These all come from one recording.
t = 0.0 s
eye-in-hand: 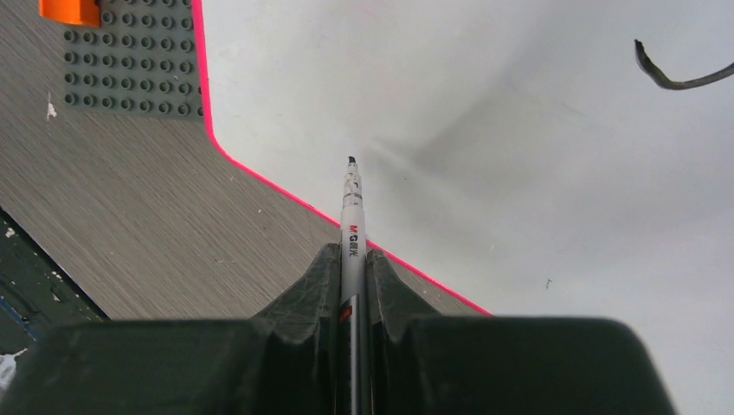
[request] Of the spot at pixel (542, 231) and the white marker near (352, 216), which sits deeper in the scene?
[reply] the spot at pixel (542, 231)
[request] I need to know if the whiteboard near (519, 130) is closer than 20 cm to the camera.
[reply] yes
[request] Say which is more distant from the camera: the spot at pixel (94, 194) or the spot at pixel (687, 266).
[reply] the spot at pixel (94, 194)
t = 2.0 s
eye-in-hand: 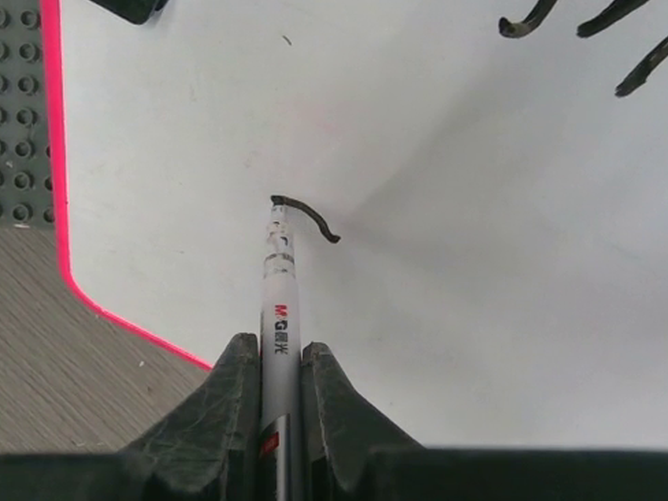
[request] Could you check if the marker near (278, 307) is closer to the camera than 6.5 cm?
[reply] no
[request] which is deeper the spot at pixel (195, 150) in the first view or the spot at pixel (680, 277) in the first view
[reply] the spot at pixel (195, 150) in the first view
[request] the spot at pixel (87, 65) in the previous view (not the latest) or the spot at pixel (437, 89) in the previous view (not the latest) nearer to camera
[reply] the spot at pixel (437, 89) in the previous view (not the latest)
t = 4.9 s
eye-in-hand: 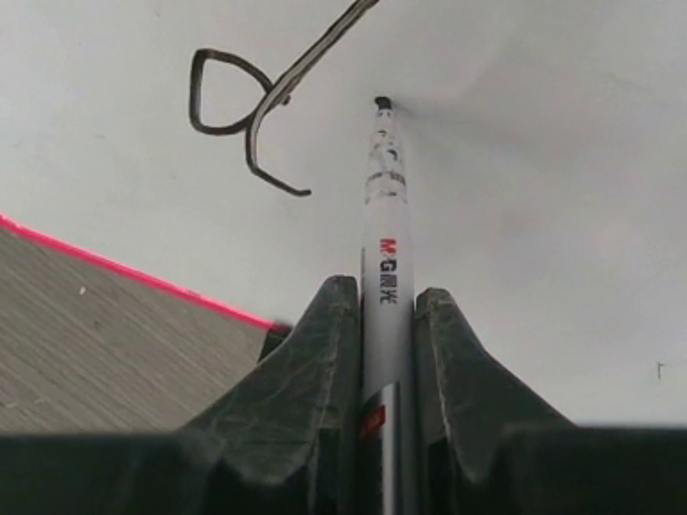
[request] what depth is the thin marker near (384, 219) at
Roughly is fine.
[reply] ~15 cm
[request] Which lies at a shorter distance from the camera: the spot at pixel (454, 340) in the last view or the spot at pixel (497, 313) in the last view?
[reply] the spot at pixel (454, 340) in the last view
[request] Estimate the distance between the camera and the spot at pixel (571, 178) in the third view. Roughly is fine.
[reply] ~18 cm
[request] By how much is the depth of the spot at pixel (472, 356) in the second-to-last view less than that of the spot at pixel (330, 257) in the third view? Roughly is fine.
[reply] 3 cm
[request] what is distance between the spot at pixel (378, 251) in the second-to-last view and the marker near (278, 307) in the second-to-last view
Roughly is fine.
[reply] ~5 cm
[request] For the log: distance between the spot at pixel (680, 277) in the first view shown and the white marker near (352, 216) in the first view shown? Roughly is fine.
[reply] ~16 cm
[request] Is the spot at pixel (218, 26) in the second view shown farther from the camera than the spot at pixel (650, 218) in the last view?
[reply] no
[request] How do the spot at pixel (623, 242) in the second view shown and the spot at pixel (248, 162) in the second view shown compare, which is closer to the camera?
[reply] the spot at pixel (623, 242) in the second view shown
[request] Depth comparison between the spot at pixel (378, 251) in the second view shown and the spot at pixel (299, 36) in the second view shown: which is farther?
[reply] the spot at pixel (378, 251) in the second view shown
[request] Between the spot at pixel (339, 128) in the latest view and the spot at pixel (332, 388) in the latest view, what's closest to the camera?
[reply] the spot at pixel (332, 388) in the latest view
